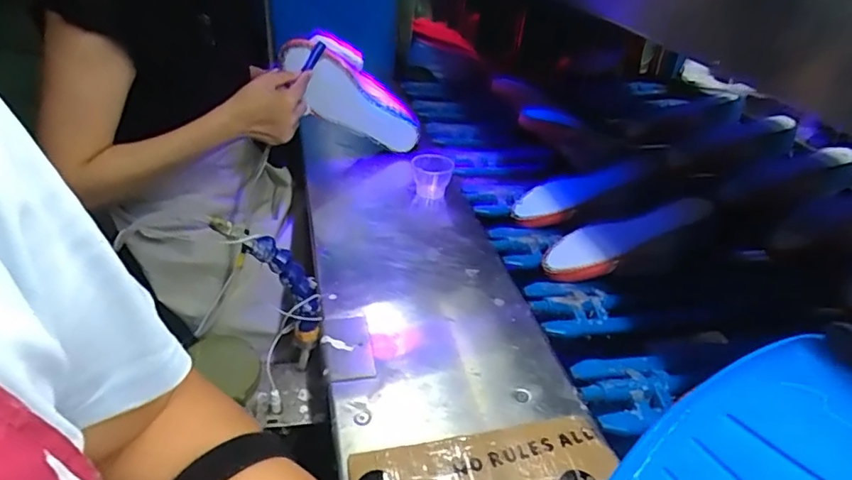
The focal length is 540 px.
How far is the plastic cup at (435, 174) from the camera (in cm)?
83.7
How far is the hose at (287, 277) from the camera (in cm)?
53.2
